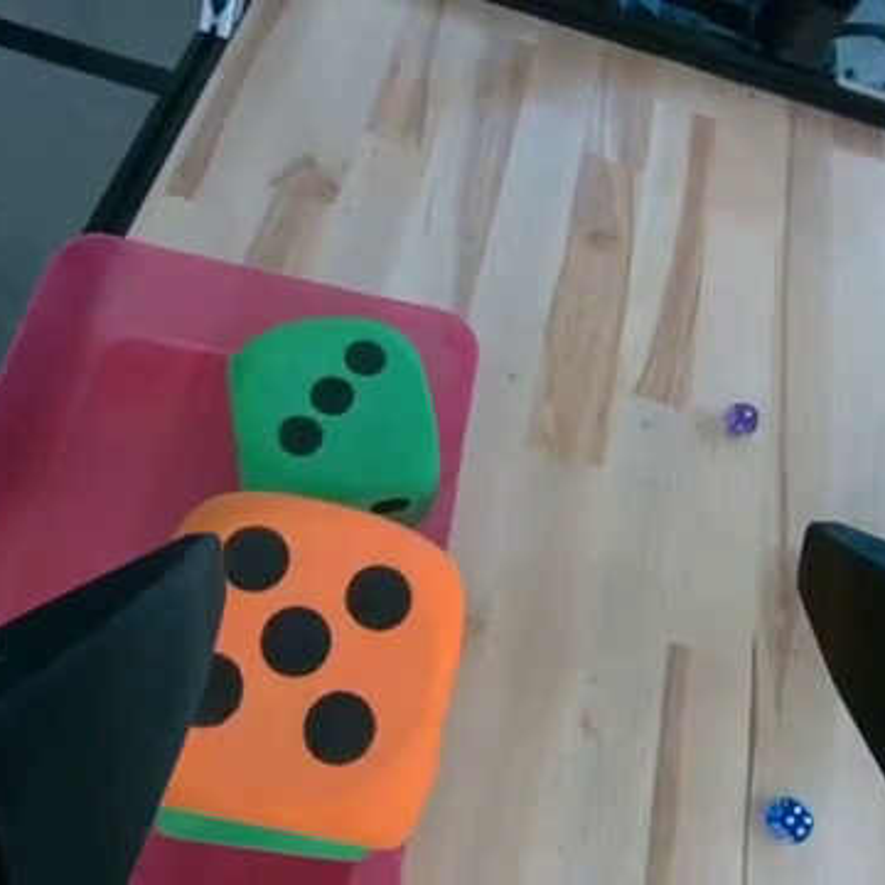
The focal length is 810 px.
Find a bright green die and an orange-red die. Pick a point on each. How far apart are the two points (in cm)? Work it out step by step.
Bright green die: at (330, 421), depth ≈ 30.8 cm
Orange-red die: at (298, 664), depth ≈ 19.4 cm
Difference across the image ≈ 6.2 cm
Depth difference = 30.8 - 19.4 = 11.4 cm
Straight-line distance = √(difference across the image² + depth difference²) = √(6.2² + 11.4²) = 13.0 cm
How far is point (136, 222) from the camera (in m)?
0.42
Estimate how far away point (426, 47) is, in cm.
52.2
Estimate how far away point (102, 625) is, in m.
0.08
